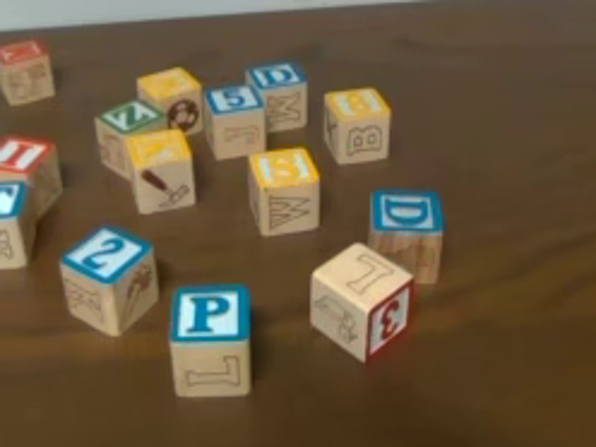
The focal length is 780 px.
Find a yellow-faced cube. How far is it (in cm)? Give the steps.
Location: (284, 171)
Endpoints: (284, 150), (284, 231)
Span in the image = 231 - 150 = 81 px
True span ≈ 4.0 cm
Distance from the camera = focal length * true span / span in the image = 780 * 4.0 / 81 = 38.5 cm
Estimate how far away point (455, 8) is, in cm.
61.9
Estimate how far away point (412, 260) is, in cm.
34.3
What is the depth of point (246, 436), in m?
0.287
